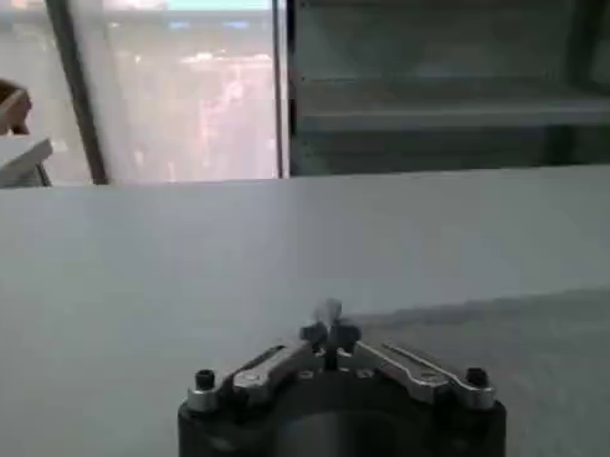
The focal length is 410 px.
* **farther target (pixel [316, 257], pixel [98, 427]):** pixel [316, 257]
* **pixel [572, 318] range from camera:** 23.6 centimetres
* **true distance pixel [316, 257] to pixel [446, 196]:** 16.4 centimetres
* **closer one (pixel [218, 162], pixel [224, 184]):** pixel [224, 184]
